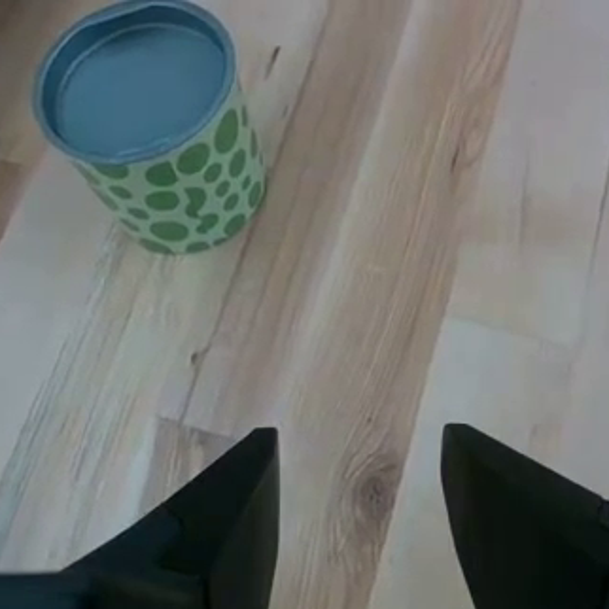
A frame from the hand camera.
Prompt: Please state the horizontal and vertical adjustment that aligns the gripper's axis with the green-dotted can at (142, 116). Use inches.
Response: 2.4 in to the left / 2.3 in up

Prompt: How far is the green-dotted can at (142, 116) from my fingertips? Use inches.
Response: 5.3 in

